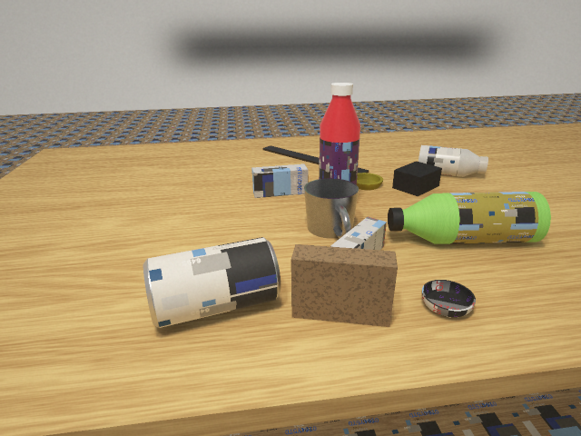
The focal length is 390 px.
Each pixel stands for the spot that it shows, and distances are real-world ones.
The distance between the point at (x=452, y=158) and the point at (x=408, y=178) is 0.115 m.
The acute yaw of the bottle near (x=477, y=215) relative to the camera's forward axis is 89°.
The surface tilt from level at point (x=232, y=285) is 70°.
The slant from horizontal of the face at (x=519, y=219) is 68°.
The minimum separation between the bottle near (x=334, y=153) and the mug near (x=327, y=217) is 0.010 m.
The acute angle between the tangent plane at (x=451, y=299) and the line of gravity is 90°.
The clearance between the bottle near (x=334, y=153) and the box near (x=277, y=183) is 0.035 m.
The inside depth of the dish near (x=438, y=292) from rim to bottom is 0.011 m.
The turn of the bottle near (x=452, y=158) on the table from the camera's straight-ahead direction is 68°.
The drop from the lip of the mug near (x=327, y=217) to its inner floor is 0.052 m.
